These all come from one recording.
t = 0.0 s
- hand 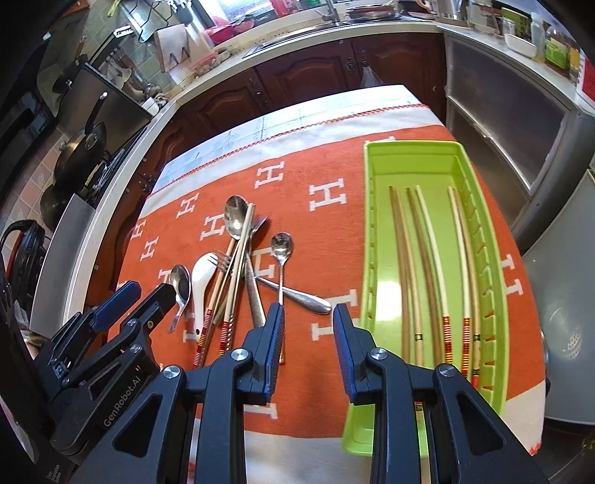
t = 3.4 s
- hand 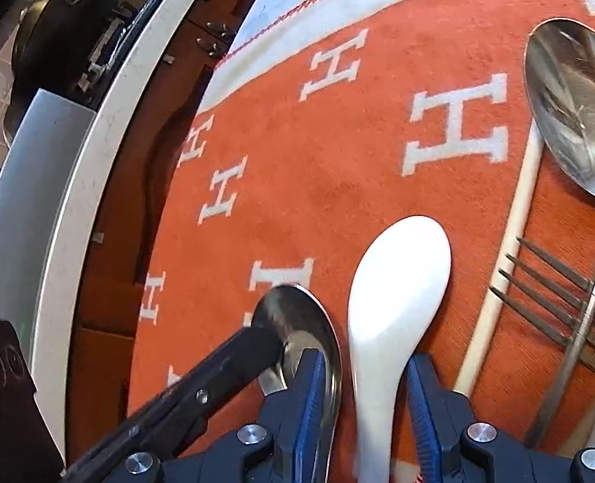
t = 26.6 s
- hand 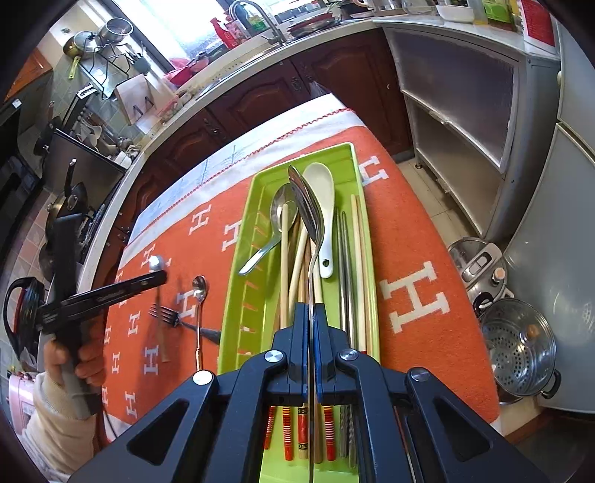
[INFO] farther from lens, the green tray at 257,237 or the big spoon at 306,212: green tray
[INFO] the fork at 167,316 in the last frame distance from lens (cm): 27.1
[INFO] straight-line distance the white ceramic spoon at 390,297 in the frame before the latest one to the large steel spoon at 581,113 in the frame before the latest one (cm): 9.0
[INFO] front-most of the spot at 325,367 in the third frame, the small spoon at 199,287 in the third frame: spot at 325,367 in the third frame
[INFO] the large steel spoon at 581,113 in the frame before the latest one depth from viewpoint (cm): 8.5
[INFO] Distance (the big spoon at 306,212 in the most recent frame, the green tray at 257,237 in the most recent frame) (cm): 9.6
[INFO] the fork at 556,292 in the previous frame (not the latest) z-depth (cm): 9.1
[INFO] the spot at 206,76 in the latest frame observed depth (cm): 93.5
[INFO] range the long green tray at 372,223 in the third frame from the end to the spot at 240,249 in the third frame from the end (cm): 15.5
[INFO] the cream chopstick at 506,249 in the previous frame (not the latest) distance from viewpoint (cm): 10.8
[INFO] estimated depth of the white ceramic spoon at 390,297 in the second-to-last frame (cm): 12.8
